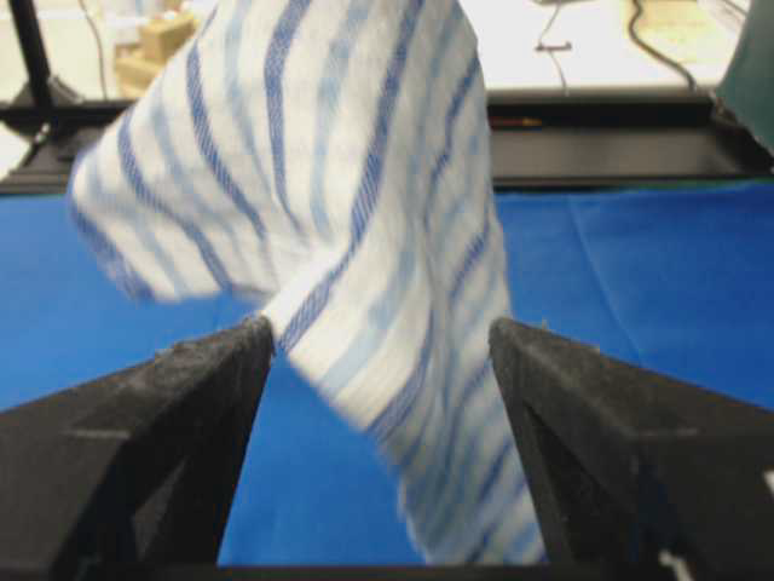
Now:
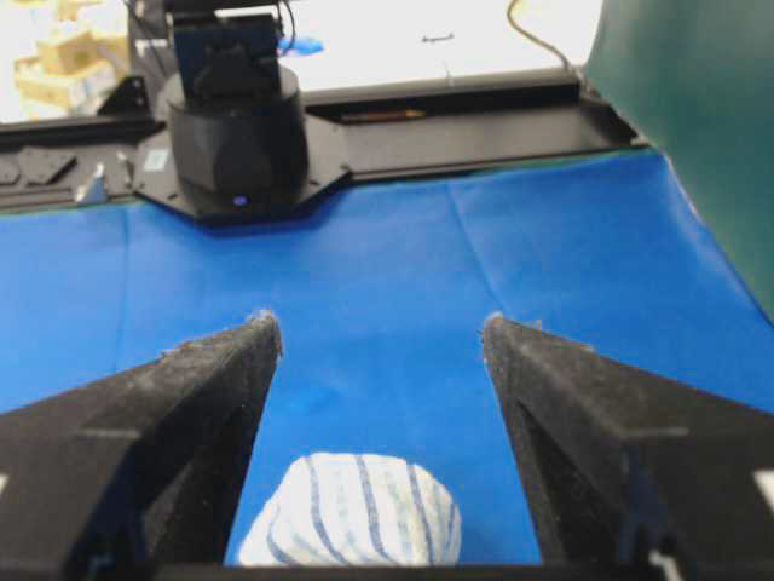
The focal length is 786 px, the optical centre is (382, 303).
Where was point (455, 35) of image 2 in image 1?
[573, 45]
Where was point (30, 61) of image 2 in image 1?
[132, 47]
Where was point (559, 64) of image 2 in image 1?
[682, 83]
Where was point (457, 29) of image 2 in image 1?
[575, 40]
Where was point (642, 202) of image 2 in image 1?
out of view
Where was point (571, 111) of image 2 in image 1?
[700, 133]
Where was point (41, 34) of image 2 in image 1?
[145, 22]
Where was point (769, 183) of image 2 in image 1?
out of view
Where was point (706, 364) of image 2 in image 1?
out of view
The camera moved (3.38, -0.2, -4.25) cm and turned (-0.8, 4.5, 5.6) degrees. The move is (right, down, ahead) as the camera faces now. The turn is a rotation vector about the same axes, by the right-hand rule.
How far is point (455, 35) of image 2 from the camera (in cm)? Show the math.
Same point in image 1: (573, 45)
Lens distortion: small
Corrected for the turn = (573, 45) rotated by (0.8, -4.5, -5.6) degrees = (483, 22)
Shift in x = 483 − 455 = 28 px
Pixels from centre = 483 − 382 = 101 px
Depth = (focal length × move right − pixels from centre × move ahead) / shift = (786 × 3.38 − 101 × (-4.25)) / 28 = (2656.68 − (-429.25)) / 28 = 3085.93 / 28 = 110.2 cm
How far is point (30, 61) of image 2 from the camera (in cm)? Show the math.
Same point in image 1: (132, 47)
Lens distortion: small
Corrected for the turn = (132, 47) rotated by (0.8, -4.5, -5.6) degrees = (35, 57)
Shift in x = 35 − 30 = 5 px, too small to triangulate
Estimated depth ≈ 255.8 cm
